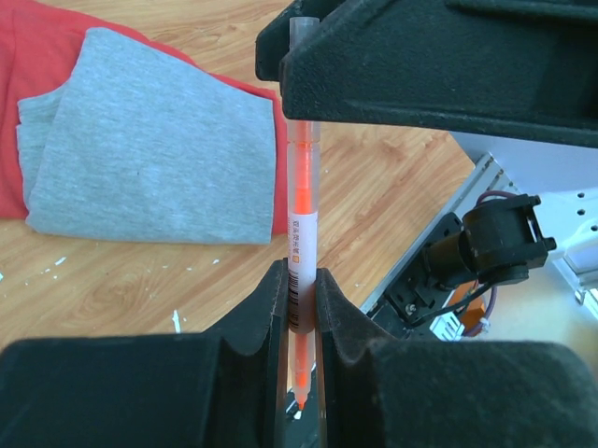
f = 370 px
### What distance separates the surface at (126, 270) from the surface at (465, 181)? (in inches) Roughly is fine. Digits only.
21

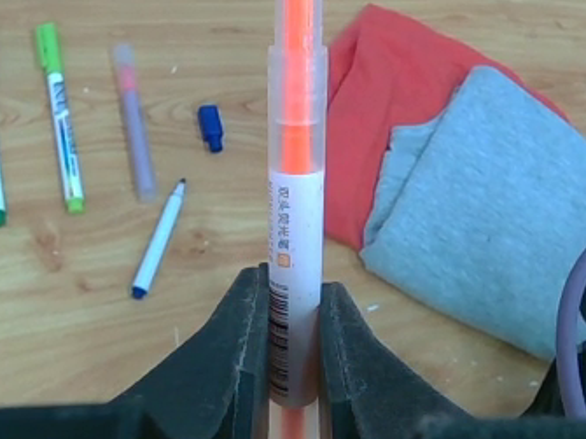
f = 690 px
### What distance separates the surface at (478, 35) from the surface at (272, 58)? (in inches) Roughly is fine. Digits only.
21

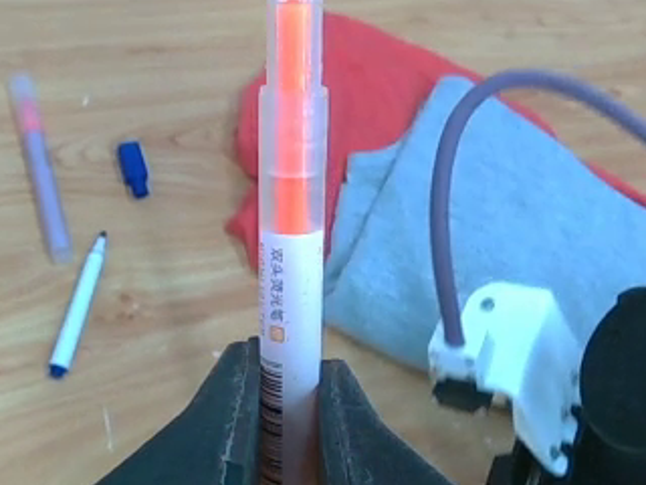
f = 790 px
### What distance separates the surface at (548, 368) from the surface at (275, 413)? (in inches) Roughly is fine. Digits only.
9

